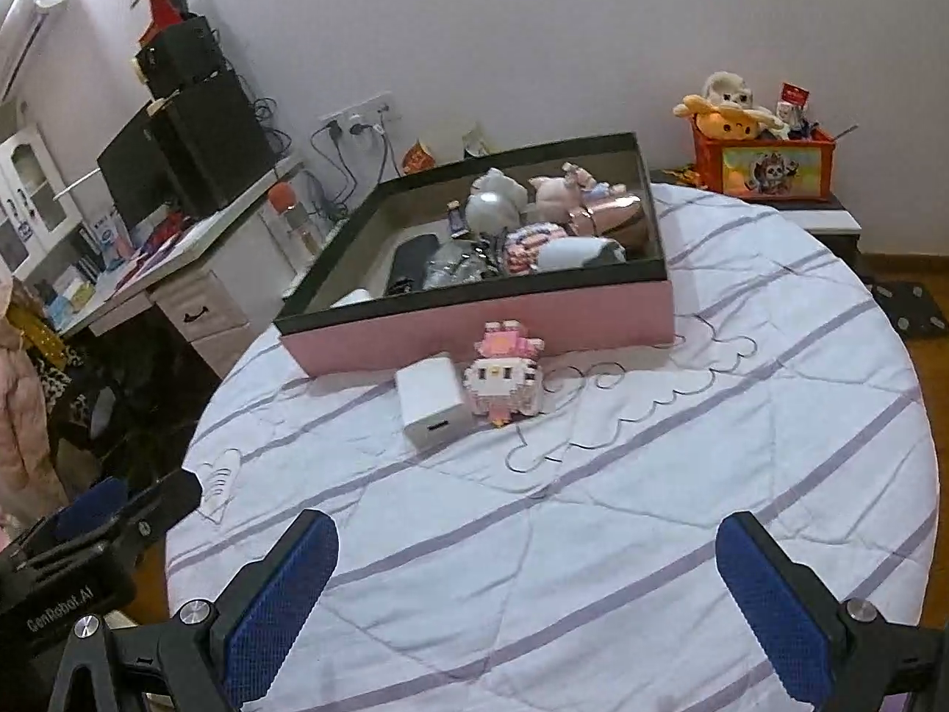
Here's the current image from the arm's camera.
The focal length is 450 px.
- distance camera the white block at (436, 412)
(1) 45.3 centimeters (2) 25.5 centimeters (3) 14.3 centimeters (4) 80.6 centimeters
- 2
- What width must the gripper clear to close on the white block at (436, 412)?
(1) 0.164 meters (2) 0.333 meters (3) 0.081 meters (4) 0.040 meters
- 4
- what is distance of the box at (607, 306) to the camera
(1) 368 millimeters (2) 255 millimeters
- 2
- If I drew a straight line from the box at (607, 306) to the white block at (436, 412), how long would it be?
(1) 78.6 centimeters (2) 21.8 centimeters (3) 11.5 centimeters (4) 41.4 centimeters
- 3
